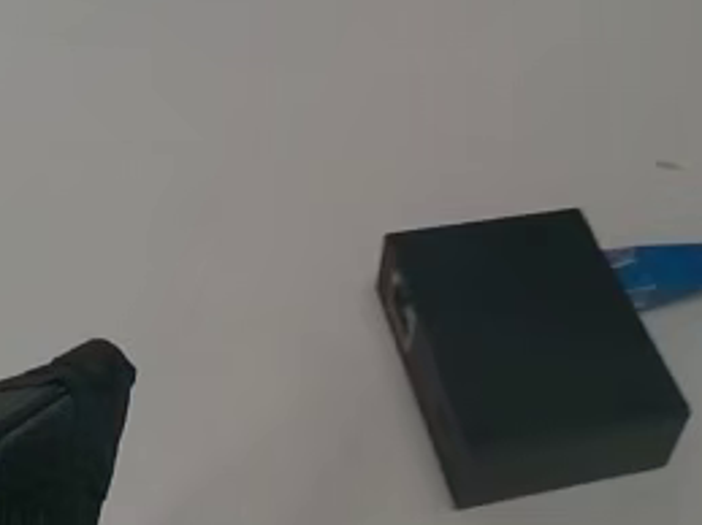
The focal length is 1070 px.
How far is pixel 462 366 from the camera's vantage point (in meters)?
0.19

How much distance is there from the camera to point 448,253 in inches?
8.35

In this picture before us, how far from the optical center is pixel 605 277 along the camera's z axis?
0.690 ft

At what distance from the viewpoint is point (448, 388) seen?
190mm

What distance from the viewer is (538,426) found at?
18.6 centimetres

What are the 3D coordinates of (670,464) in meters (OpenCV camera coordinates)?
(0.060, 0.038, 0.198)

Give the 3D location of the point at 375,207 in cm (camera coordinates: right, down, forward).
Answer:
(0.6, -1.2, 23.7)

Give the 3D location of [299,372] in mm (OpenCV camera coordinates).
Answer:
(-10, 21, 207)

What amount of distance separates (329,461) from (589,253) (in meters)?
0.07

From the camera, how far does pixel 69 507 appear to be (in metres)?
0.09

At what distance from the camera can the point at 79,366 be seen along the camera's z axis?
9.6cm

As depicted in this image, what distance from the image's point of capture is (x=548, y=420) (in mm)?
187

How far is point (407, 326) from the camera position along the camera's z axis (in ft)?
0.68
